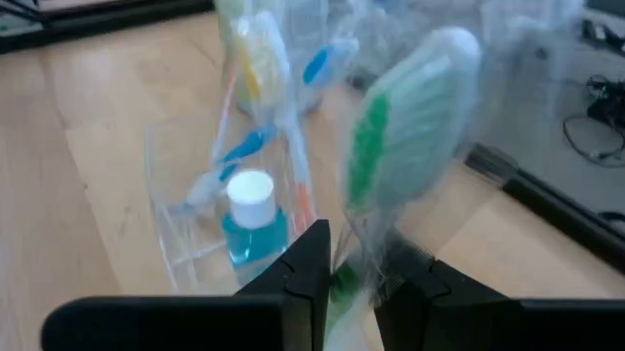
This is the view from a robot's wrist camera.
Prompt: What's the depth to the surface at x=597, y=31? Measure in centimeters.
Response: 222.0cm

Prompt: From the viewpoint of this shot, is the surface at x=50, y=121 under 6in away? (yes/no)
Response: no

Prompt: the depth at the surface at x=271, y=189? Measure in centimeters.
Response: 15.4cm

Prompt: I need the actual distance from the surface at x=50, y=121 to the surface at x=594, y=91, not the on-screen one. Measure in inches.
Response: 107.9in

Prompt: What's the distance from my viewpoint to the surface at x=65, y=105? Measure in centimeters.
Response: 34.6cm

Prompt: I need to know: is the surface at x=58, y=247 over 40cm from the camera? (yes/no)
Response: no

